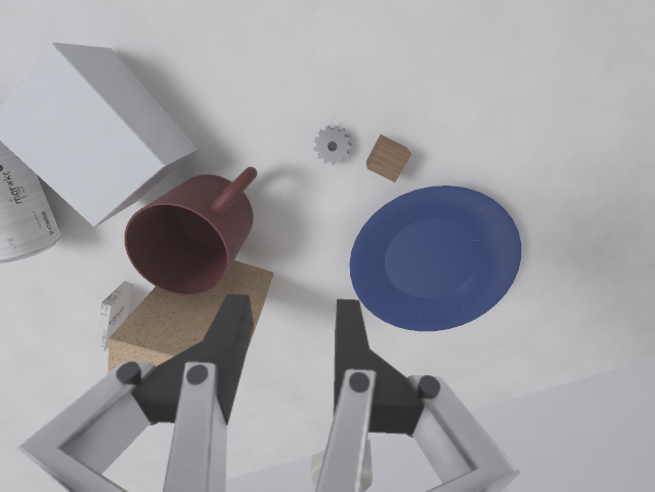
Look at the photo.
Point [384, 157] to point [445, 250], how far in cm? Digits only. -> 11.7
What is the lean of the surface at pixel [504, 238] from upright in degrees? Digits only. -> 73
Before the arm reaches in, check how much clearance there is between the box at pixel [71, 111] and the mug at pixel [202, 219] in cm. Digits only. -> 1.3
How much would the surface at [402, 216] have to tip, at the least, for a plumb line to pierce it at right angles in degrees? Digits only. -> 21
